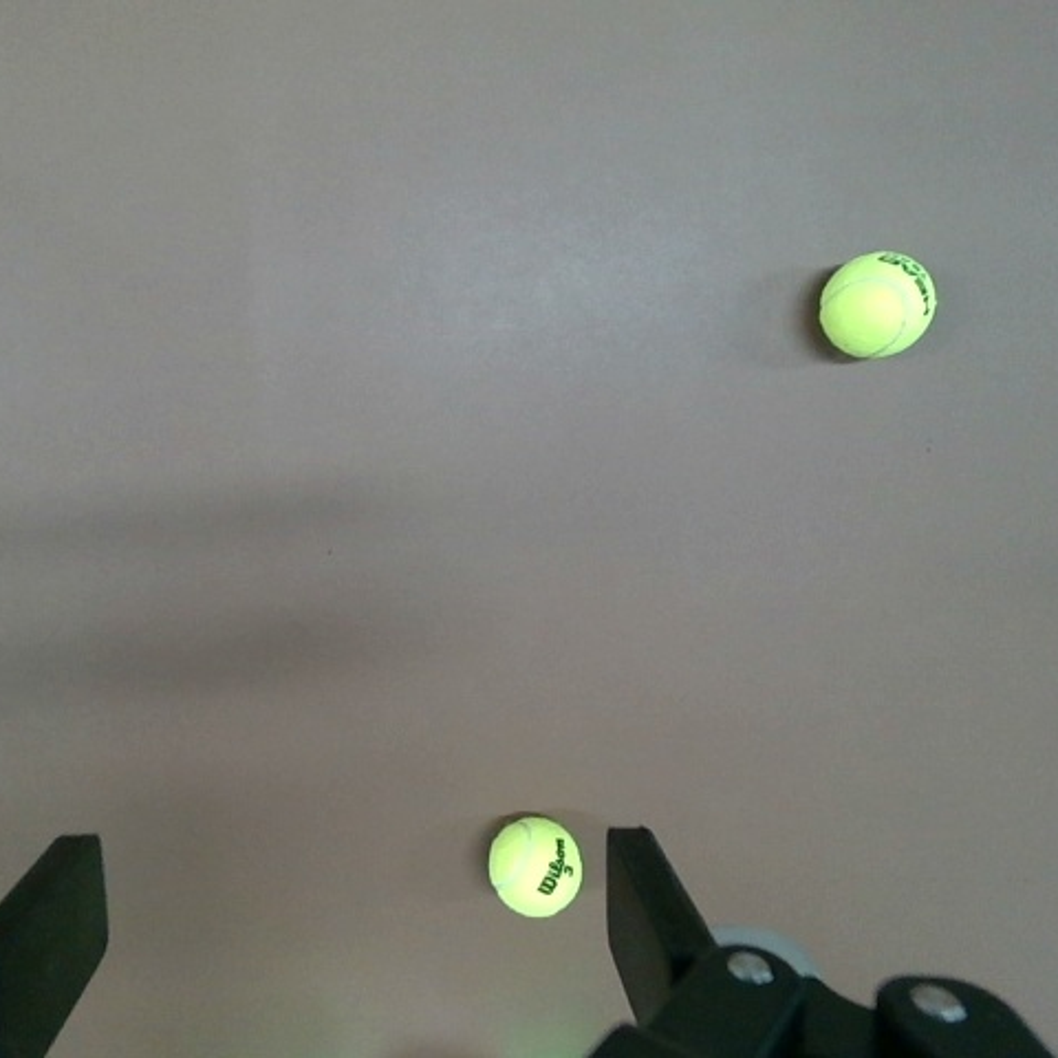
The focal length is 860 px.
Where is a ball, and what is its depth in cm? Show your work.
Position in the image: (880, 298)
Edges: (878, 252), (878, 358)
Size in the image = 358 - 252 = 106 px
Physical size ≈ 6.6 cm
Distance from the camera = focal length * physical size / size in the image = 860 * 6.6 / 106 = 53.5 cm
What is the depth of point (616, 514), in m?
0.61
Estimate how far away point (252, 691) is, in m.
0.63
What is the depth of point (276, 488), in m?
0.60
